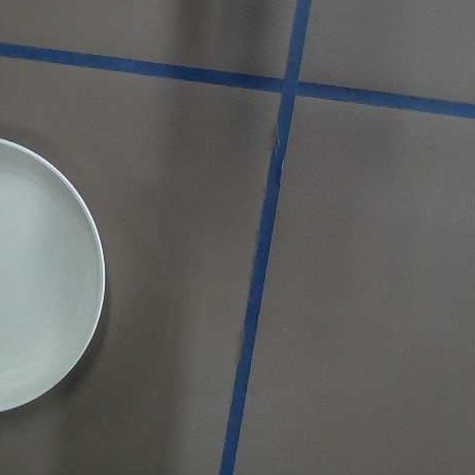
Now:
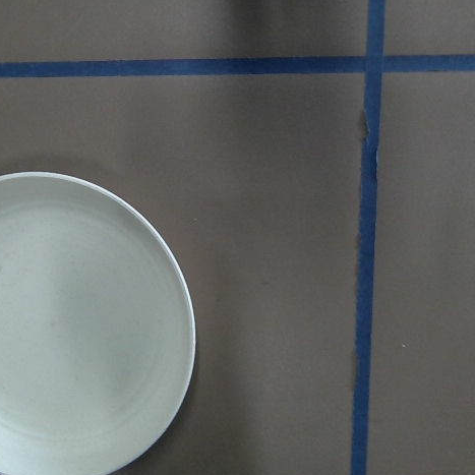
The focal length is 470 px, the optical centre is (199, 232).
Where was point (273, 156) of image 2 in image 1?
[195, 152]
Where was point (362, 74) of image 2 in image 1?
[279, 94]
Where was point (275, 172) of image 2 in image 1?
[195, 166]
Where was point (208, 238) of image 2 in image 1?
[131, 216]
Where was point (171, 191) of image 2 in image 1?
[105, 171]
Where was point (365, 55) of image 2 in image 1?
[283, 78]
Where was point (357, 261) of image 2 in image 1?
[255, 253]
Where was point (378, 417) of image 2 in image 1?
[256, 391]
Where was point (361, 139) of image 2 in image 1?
[271, 149]
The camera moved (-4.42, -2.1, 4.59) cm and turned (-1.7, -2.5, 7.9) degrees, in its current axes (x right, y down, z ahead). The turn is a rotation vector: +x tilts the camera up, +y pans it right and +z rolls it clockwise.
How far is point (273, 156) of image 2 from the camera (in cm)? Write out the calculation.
In image 1: (195, 152)
Lens distortion: small
Corrected for the turn = (195, 152) rotated by (1.7, 2.5, -7.9) degrees = (203, 138)
Disparity in x = 203 - 273 = -70 px
Pixels from centre = 203 - 199 = 4 px
Depth = (focal length · move right - pixels from centre · move ahead) / disparity = (470 · (-4.42) - 4 · 4.59) / (-70) = (-2077.4 - 18.36) / (-70) = -2095.76 / (-70) = 29.9 cm
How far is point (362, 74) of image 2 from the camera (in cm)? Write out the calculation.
In image 1: (279, 94)
Lens distortion: small
Corrected for the turn = (279, 94) rotated by (1.7, 2.5, -7.9) degrees = (280, 66)
Disparity in x = 280 - 362 = -82 px
Pixels from centre = 280 - 199 = 81 px
Depth = (focal length · move right - pixels from centre · move ahead) / disparity = (470 · (-4.42) - 81 · 4.59) / (-82) = (-2077.4 - 371.79) / (-82) = -2449.19 / (-82) = 29.9 cm
